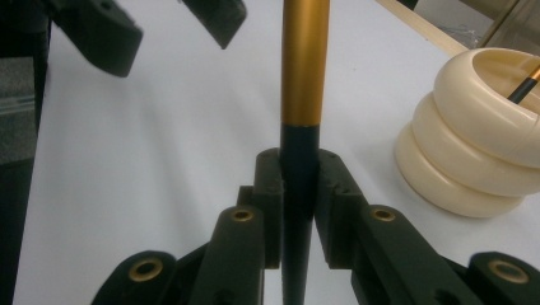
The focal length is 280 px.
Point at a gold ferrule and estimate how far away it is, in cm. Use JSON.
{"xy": [306, 62], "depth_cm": 7.5}
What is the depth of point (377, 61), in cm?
36.4
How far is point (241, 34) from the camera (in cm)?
37.0
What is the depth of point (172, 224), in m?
0.196
